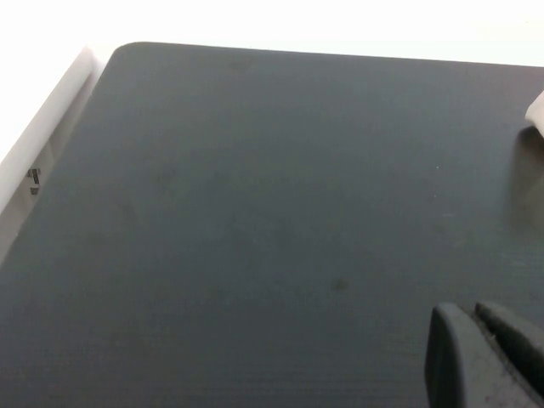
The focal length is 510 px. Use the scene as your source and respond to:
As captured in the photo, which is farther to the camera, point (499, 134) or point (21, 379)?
point (499, 134)

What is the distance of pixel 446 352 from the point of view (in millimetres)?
98

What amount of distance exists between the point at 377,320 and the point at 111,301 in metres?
0.151

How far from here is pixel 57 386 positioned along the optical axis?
0.250 meters

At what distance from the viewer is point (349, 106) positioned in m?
0.481

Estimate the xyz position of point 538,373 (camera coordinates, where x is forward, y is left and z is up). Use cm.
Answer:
(8.5, -4.4, -2.6)

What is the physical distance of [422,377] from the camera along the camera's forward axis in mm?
273

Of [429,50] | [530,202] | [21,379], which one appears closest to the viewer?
[21,379]

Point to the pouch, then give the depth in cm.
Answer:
(535,111), 47.5 cm

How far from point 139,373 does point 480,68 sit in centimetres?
50.5

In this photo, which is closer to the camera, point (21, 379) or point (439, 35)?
point (21, 379)

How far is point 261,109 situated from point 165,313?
0.235 metres

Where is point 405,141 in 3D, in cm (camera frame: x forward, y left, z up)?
(44.4, -11.7, 6.4)

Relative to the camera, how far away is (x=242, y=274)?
31.3 cm

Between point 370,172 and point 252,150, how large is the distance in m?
0.095

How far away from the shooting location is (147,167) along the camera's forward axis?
0.383 meters

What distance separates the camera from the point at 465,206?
385mm

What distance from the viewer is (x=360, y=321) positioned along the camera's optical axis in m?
0.296
